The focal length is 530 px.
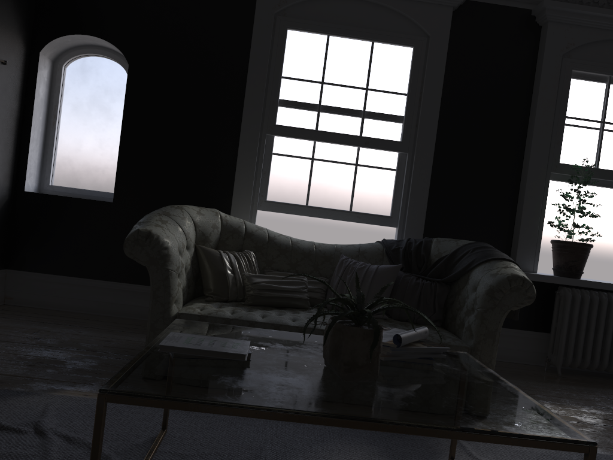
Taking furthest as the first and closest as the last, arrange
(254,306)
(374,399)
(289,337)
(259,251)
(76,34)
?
(76,34) → (259,251) → (254,306) → (289,337) → (374,399)

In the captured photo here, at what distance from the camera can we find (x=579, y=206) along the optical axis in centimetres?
512

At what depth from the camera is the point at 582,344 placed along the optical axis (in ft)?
16.2

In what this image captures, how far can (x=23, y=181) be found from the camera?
5.01m

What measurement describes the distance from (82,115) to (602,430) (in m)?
5.23

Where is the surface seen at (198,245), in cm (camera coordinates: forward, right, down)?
(410, -83, 4)

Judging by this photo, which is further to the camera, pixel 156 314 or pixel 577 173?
pixel 577 173

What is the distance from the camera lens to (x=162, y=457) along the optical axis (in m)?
2.32

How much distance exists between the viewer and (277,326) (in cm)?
353

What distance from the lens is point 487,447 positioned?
291 cm

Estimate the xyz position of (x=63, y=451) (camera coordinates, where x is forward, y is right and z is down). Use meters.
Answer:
(2.26, -1.04, 0.90)

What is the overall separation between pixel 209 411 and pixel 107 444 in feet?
3.81

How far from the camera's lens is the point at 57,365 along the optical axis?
11.2ft

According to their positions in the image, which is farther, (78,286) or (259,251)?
(78,286)

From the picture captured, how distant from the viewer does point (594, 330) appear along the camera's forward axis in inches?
198

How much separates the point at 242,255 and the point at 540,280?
2822 millimetres

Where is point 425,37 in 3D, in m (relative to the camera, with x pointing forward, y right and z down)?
(5.04, 1.13, -1.93)

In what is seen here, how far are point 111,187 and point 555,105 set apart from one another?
4440 mm

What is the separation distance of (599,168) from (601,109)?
1.85 ft

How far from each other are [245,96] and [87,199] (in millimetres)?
1794

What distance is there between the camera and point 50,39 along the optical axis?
16.3 feet

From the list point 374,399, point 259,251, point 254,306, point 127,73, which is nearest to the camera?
point 374,399

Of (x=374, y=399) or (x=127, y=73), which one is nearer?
(x=374, y=399)
